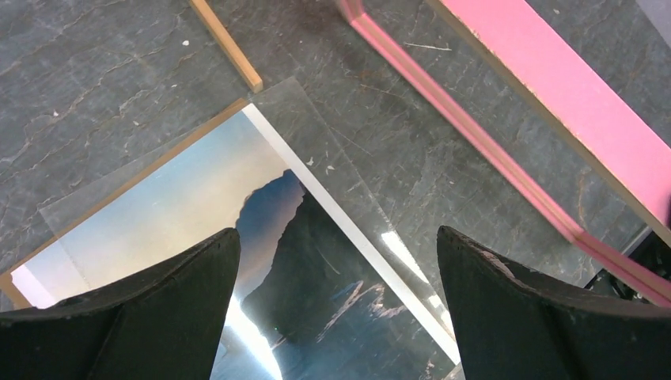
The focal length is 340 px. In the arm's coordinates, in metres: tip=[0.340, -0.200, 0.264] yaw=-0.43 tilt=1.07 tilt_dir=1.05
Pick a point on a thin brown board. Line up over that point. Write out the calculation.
Thin brown board: pixel (101, 205)
Going straight down, the gripper lands at: (301, 246)
Offset right in the image ~ -0.211 m
Offset up in the image ~ 0.042 m
Image right, in the arm's axes = (cos(yaw), sin(yaw)) = (cos(-0.43), sin(-0.43)) = (0.909, -0.417)
Image up, in the arm's axes = (-sin(yaw), cos(yaw)) = (0.417, 0.909)
Move = offset right * image right + offset up * image up = -0.211 * (0.909, -0.417) + 0.042 * (0.417, 0.909) = (-0.174, 0.126) m
Goal = tip + move = (0.340, -0.200) + (-0.174, 0.126) = (0.166, -0.074) m
Distance to move = sqrt((-0.174)**2 + 0.126**2) = 0.215 m
Lined up to begin with (within 0.02 m)? 0.215 >= 0.02, so no
